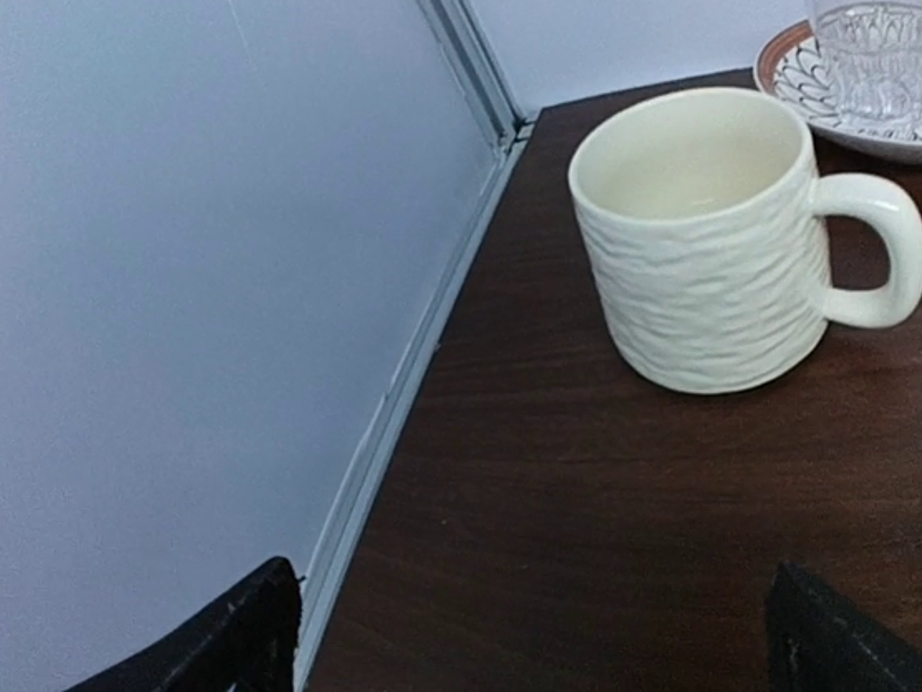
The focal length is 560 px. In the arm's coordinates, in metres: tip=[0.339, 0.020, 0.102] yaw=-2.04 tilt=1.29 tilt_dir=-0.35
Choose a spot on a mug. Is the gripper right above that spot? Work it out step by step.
Mug: at (715, 292)
Spot straight below the gripper: (637, 677)
Gap right in the picture: about 0.050 m
Gap up in the picture: about 0.102 m
Picture right, in the arm's axes = (cos(yaw), sin(yaw)) = (cos(-2.04), sin(-2.04)) = (-0.452, -0.892)
Picture up, in the arm's axes = (-sin(yaw), cos(yaw)) = (0.892, -0.452)
Move = gap right * picture right + gap up * picture up = 0.050 * (-0.452, -0.892) + 0.102 * (0.892, -0.452) = (0.068, -0.091) m
Goal = tip + move = (0.339, 0.020) + (0.068, -0.091) = (0.407, -0.071) m
Distance to move = sqrt(0.068^2 + (-0.091)^2) = 0.114 m
Lined up (within 0.02 m)? 0.114 >= 0.02, so no
